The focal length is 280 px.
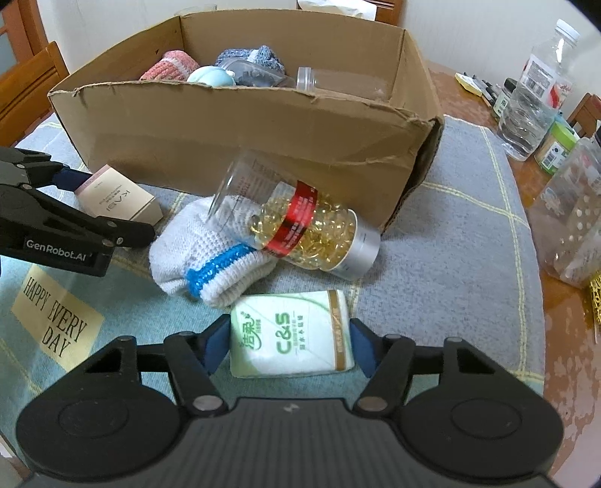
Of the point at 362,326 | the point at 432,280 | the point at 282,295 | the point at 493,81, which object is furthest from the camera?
the point at 493,81

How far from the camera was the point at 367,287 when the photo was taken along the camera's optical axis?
0.171 metres

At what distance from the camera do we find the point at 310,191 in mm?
147

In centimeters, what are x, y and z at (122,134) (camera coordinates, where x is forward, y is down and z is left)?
(17.0, -9.4, 12.8)

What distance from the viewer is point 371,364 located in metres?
0.100

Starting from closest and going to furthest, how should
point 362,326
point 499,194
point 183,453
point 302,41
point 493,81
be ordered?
point 183,453, point 362,326, point 499,194, point 302,41, point 493,81

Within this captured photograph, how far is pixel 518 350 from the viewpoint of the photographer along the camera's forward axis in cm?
14.4

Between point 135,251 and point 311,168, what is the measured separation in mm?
136

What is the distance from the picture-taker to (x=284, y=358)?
0.136 m

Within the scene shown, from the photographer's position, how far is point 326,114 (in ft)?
0.384

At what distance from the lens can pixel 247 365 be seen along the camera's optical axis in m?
0.133

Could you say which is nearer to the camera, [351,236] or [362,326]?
[362,326]

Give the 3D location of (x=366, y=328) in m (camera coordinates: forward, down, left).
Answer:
(0.124, 0.033, -0.035)

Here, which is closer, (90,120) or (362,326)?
(362,326)

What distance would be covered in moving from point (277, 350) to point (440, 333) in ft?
0.339

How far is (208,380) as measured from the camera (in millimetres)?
66

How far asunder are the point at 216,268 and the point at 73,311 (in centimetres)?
12.5

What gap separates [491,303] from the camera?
16.3 cm

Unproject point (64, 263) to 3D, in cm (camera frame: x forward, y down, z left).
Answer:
(10.6, 0.3, 11.2)

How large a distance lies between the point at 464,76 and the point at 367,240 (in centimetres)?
51.9

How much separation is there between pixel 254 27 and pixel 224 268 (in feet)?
0.998

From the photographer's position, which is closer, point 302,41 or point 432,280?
point 432,280

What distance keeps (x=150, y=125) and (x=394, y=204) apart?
6.62 inches
